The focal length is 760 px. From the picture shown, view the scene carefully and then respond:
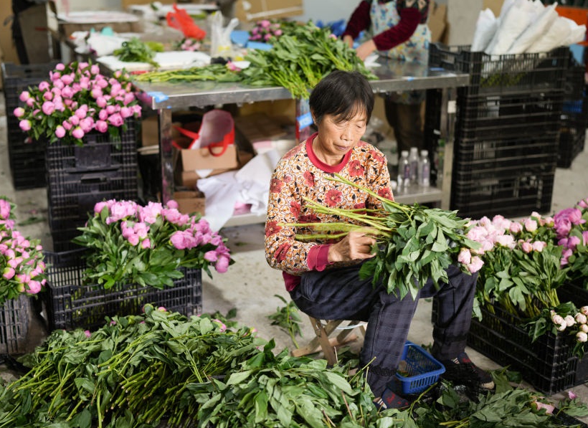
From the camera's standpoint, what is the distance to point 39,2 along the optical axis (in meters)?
6.59

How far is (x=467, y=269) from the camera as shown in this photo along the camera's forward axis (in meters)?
2.56

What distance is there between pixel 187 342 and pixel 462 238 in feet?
3.53

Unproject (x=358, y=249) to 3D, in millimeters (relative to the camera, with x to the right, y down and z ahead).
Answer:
(212, 118, 2520)

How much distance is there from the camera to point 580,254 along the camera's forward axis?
10.9 feet

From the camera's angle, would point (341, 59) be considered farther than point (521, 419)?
Yes

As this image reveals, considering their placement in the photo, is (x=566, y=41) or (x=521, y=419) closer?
(x=521, y=419)

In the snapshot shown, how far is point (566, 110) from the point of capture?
20.9 ft

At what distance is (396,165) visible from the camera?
5460 mm

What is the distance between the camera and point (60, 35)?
664 cm

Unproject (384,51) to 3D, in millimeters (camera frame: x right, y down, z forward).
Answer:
(610, -1094, 5100)

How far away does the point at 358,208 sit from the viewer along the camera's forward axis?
2777 mm

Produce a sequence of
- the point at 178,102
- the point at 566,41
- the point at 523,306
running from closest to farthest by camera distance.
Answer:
the point at 523,306 → the point at 178,102 → the point at 566,41

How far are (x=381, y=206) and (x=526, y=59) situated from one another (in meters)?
2.44

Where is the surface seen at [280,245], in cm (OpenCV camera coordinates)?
(-5, 11, 265)

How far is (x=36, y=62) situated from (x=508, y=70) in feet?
13.7

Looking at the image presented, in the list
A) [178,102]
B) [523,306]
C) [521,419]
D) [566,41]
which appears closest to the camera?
[521,419]

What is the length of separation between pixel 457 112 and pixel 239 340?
2.55 meters

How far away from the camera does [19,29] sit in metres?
6.81

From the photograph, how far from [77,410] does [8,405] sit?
23 cm

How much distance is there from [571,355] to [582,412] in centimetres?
26

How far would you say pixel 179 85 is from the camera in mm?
4315

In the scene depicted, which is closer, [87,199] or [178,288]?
[178,288]
